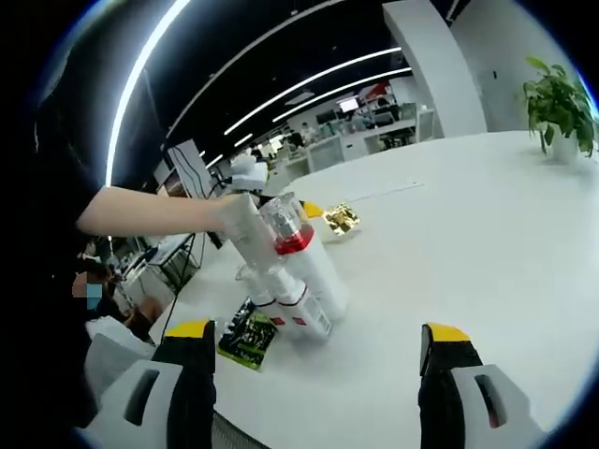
Query: How far from the red collar at (296, 242) is the gold packet at (340, 220)? In centimetres, please.
Result: ~22.9 cm.
Query: Please work out how wide the gold packet is. In centimetres, please.
Result: ~6.0 cm.
